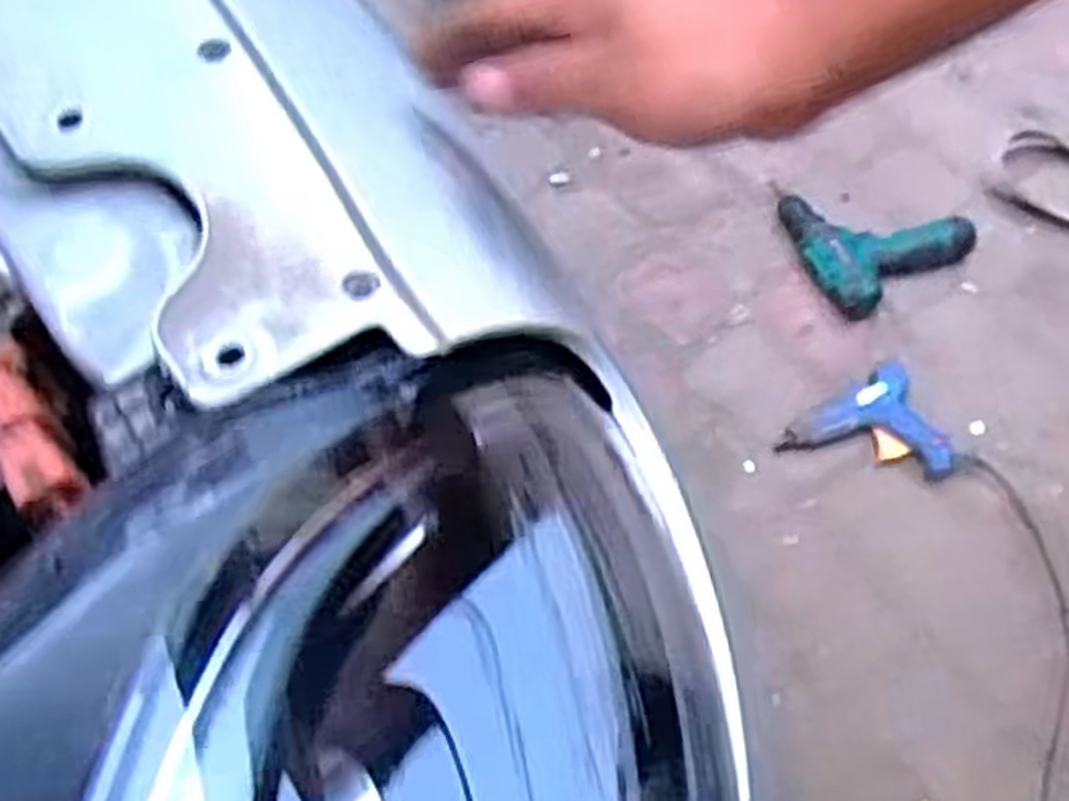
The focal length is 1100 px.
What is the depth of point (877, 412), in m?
1.186
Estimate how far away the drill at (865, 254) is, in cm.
132.3
